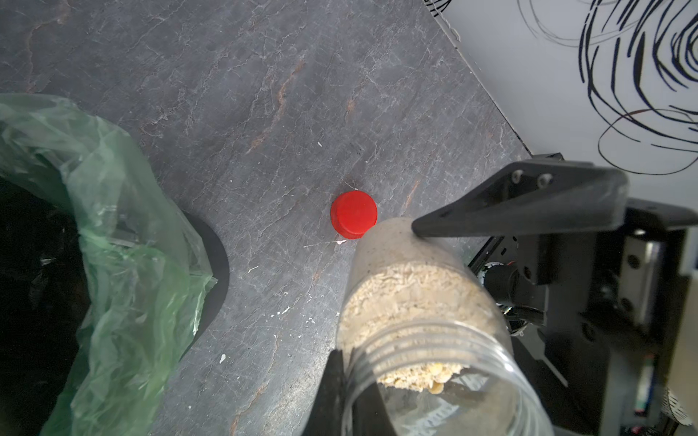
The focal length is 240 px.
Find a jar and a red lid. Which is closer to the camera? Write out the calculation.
Jar: at (422, 335), depth ≈ 9.1 cm
Red lid: at (354, 211), depth ≈ 36.7 cm
Depths: 9.1 < 36.7
Answer: jar
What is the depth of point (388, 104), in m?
0.430
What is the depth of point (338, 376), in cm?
7.6
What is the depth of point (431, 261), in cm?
10.7
